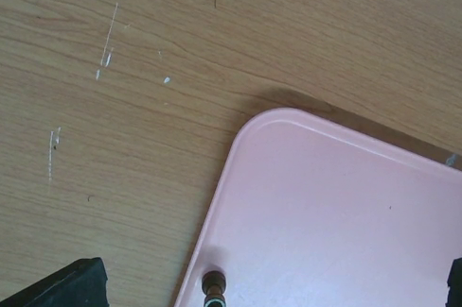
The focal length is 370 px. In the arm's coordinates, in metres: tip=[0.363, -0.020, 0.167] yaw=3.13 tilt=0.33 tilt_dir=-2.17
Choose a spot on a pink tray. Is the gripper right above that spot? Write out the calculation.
Pink tray: at (336, 230)
Where the gripper would land: (235, 165)
Offset right in the image ≈ 0.071 m
Offset up in the image ≈ -0.050 m
Image right, in the arm's axes = (cos(yaw), sin(yaw)) = (cos(3.13), sin(3.13)) = (-1.000, 0.012)
Image up, in the arm's axes = (-sin(yaw), cos(yaw)) = (-0.012, -1.000)
Move = offset right × image right + offset up × image up = 0.071 × (-1.000, 0.012) + (-0.050) × (-0.012, -1.000) = (-0.070, 0.051) m
Target = tip + move = (0.363, -0.020) + (-0.070, 0.051) = (0.293, 0.031) m
Length of the move = √((-0.070)² + 0.051²) = 0.087 m
Lined up (within 0.02 m)? 0.087 ≥ 0.02, so no
